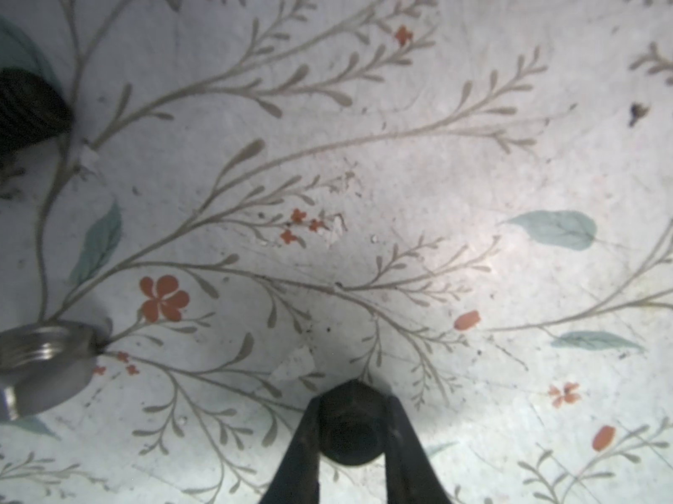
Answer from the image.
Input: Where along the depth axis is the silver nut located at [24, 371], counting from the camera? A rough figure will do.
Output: 0.07 meters.
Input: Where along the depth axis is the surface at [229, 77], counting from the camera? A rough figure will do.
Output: 0.07 meters.
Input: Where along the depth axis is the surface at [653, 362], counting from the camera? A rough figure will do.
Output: 0.09 meters.
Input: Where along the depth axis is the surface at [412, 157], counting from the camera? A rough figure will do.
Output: 0.07 meters.
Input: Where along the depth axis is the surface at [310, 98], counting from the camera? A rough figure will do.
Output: 0.07 meters.
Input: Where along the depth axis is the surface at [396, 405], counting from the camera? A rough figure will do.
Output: 0.09 meters.
